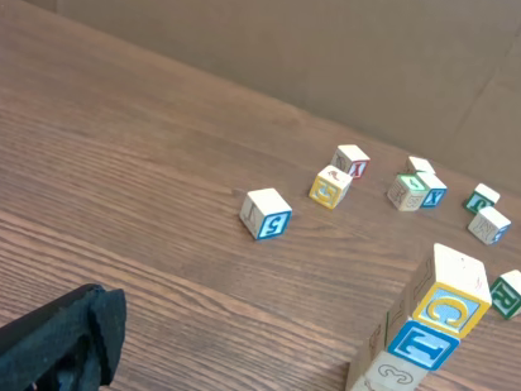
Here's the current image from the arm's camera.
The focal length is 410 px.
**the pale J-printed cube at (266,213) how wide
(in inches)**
1.9 in

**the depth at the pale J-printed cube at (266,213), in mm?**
338 mm

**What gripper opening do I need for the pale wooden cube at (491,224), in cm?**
3.8 cm

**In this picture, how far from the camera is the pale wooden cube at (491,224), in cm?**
47.1 cm

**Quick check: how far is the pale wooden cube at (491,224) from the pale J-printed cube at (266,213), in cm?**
27.9 cm

